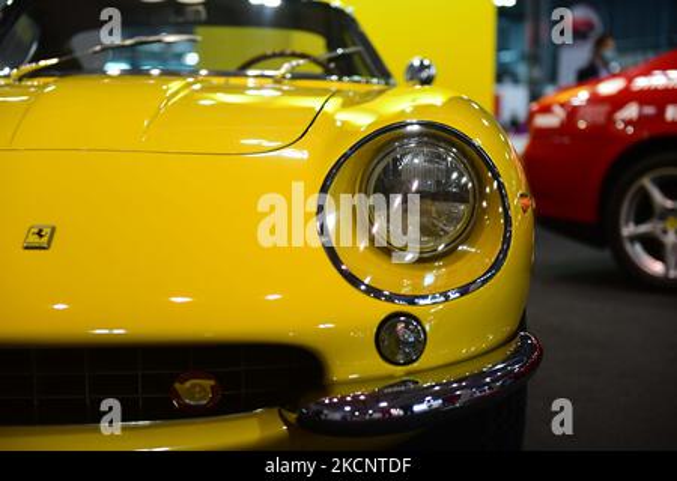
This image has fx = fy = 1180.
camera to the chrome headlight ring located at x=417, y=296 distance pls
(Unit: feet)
Approx. 5.6 feet
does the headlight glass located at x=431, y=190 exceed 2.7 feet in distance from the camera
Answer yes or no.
Yes
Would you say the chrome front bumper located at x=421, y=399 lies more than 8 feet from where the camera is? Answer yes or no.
No
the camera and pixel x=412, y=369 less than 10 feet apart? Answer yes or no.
Yes
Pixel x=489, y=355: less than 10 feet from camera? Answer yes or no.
Yes
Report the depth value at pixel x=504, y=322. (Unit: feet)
Approx. 5.9 feet
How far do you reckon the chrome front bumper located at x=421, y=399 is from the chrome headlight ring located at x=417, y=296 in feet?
Approx. 0.5 feet
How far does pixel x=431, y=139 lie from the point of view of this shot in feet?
Approx. 6.1 feet
